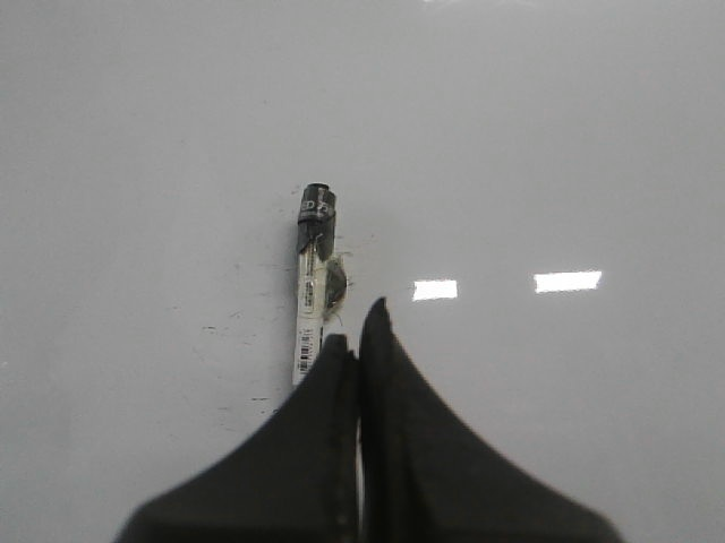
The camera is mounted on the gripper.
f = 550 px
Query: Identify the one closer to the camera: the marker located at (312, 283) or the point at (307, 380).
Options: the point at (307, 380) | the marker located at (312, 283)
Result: the point at (307, 380)
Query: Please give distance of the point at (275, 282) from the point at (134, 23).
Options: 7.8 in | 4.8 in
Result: 7.8 in
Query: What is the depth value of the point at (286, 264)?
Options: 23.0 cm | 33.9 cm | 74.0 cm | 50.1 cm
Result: 33.9 cm
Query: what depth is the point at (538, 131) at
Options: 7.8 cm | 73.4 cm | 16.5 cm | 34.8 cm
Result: 34.8 cm
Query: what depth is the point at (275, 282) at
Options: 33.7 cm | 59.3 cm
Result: 33.7 cm
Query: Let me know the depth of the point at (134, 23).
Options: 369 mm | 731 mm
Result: 369 mm
